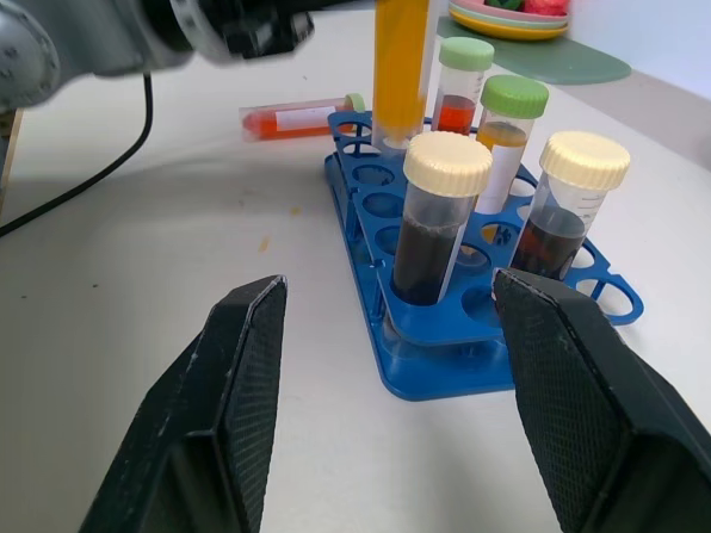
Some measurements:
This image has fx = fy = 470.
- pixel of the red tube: (300, 121)
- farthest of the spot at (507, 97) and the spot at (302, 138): spot at (302, 138)
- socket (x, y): Not in this picture.
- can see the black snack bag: No.
